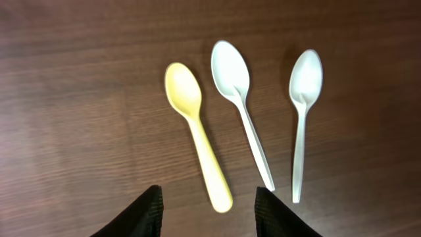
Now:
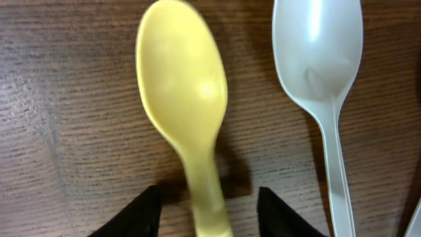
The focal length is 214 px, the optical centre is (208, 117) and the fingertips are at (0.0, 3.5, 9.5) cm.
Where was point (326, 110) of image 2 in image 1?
[238, 99]
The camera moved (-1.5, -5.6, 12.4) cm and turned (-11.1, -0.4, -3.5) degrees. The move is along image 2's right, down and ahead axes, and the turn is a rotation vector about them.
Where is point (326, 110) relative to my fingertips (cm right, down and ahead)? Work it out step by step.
Same point in image 1: (238, 99)
Lens distortion: small
Corrected for the turn = (238, 99) rotated by (11.1, 0.4, 3.5) degrees = (243, 58)
Shift in x = 243 − 326 = -83 px
Pixels from centre = 243 − 208 = 35 px
Depth = (focal length × move right − pixels from centre × move ahead) ÷ shift = (214 × (-1.5) − 35 × 12.4) ÷ (-83) = (-321 − 434) ÷ (-83) = -755 ÷ (-83) = 9.1 cm
Right of the camera = (x − centre x) × depth ÷ focal length = (326 − 208) × 9.1 ÷ 214 = 5.0 cm
Down from the camera = (y − centre y) × depth ÷ focal length = (110 − 117) × 9.1 ÷ 214 = -0.3 cm
Offset = (right, down, depth) − fingertips = (5.0, -0.3, 9.1) − (0.0, 3.5, 9.5) = (5.0, -3.8, -0.4) cm
If I closed now, would that point be between the fingertips? no
